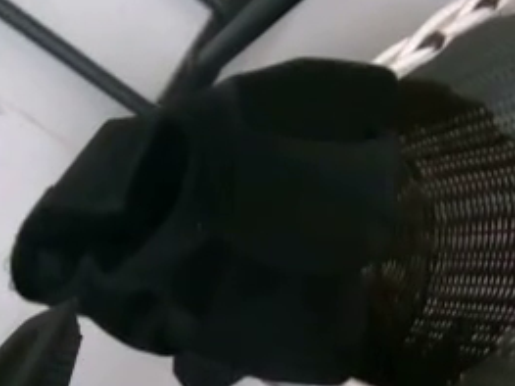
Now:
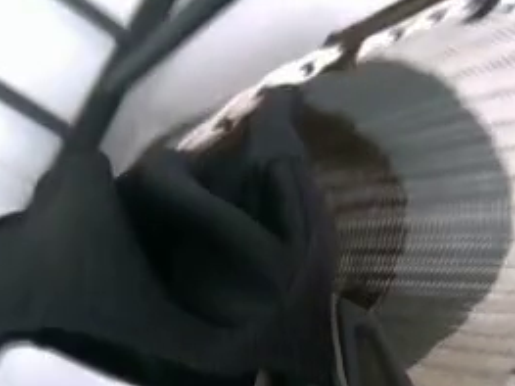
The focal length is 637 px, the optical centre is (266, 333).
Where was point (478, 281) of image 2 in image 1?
out of view
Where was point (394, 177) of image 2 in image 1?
out of view
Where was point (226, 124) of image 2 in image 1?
[430, 41]
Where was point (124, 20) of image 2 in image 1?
out of view
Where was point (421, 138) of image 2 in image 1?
out of view
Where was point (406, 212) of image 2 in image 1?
out of view
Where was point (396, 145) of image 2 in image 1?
out of view
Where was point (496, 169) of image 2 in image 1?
out of view
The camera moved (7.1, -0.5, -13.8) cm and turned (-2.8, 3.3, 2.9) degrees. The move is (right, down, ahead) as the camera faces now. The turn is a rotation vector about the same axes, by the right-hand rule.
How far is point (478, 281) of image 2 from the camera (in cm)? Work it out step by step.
Same point in image 1: out of view, so can't triangulate
Depth by eye ≈ 72.9 cm
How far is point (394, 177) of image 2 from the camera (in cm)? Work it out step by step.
Same point in image 1: out of view, so can't triangulate
Depth by eye ≈ 81.8 cm
